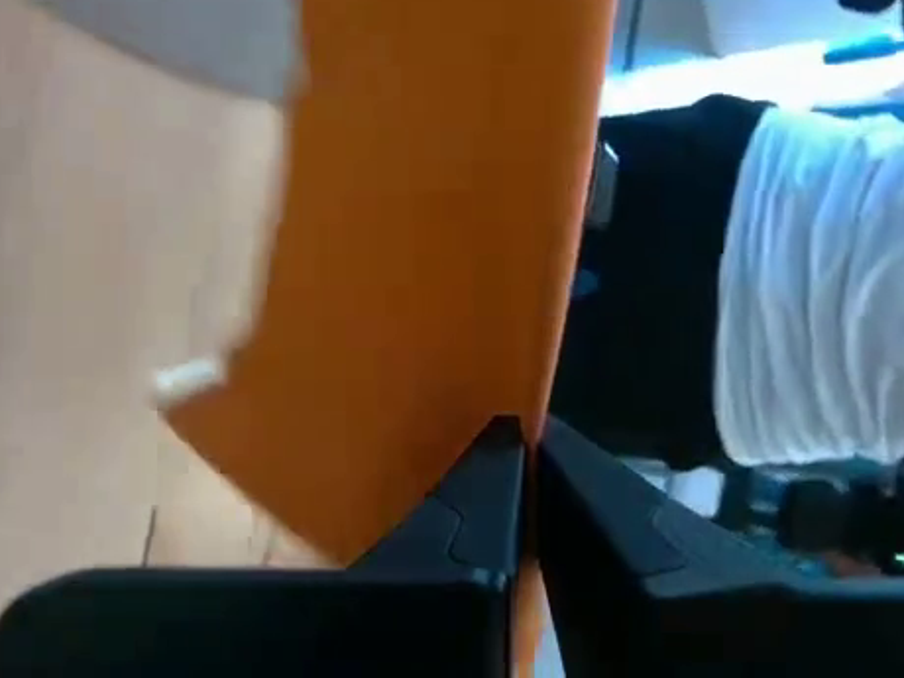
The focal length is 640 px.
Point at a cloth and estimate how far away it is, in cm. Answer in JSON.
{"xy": [893, 340], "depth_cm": 56.5}
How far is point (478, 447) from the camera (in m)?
0.088
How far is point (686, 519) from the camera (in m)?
0.067
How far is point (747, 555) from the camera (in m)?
0.060
